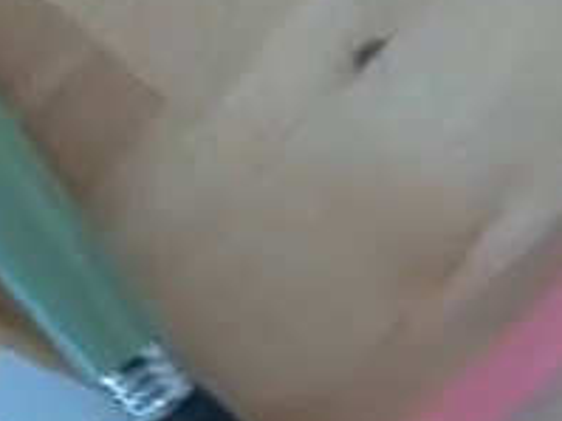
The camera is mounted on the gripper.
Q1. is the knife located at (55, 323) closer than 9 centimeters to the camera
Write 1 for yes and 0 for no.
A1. 0

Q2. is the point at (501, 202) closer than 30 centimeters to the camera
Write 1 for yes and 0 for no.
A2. 1

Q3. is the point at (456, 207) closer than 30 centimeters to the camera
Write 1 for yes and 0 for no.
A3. 1

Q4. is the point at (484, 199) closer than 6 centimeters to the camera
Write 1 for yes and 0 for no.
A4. 0

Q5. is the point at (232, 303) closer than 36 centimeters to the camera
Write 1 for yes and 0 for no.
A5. 1

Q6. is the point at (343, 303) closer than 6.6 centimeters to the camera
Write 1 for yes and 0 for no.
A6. 0

